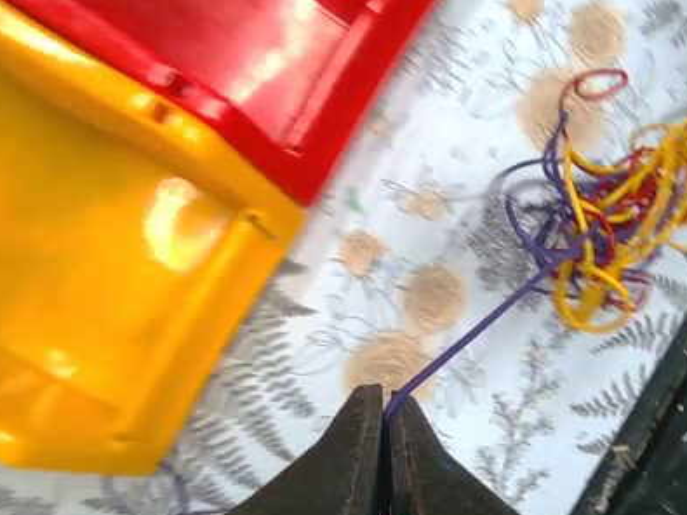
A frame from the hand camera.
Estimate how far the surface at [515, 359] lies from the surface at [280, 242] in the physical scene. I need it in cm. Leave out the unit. 12.6
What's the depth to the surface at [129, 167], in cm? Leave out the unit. 29.1
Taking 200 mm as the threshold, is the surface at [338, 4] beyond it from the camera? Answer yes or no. Yes.
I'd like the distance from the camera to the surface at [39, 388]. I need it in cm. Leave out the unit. 25.8
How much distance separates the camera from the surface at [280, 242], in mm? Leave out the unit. 270
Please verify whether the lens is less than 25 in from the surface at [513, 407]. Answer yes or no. Yes.
